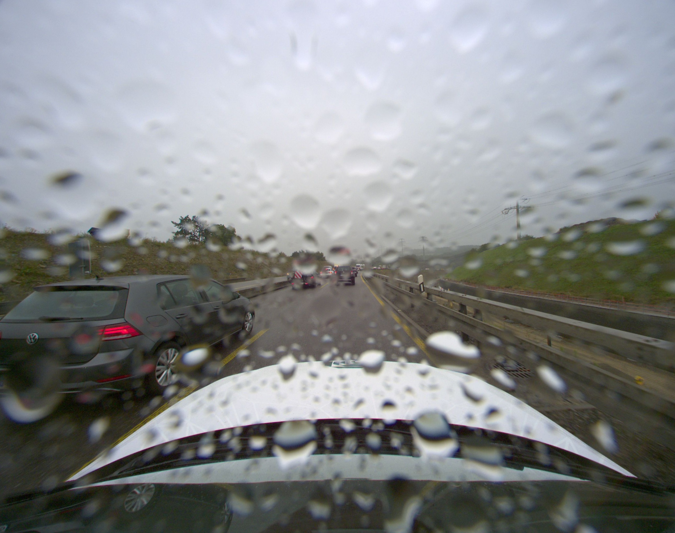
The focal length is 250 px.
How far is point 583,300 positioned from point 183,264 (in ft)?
220

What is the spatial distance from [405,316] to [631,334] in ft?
171

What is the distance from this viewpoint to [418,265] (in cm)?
679

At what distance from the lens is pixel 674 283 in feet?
126

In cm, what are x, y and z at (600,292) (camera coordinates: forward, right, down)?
(4778, 4893, 504)

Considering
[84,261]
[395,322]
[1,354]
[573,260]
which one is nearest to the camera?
[1,354]

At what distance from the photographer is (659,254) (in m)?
46.3

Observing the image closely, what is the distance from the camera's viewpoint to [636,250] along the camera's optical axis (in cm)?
5204

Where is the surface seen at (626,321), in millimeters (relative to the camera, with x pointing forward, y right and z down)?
(38247, 43111, 8443)

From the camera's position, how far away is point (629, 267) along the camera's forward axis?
161 ft

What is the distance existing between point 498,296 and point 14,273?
3738 inches

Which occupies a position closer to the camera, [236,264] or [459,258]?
[459,258]

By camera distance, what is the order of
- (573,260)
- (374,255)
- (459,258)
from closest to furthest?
(459,258), (374,255), (573,260)

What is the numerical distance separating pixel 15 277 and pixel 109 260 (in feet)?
27.8

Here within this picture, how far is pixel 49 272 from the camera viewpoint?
58.9 feet

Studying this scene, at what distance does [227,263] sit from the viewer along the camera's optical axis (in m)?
45.3

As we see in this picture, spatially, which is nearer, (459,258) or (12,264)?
(459,258)

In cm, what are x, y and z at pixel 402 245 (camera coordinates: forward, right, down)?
(687, 164, -52)

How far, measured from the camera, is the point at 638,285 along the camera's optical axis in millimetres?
42935

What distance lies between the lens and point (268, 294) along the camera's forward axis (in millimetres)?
14540

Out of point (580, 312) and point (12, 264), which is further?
point (580, 312)

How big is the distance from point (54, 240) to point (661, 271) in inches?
3210

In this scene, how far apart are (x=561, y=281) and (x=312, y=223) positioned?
232 feet
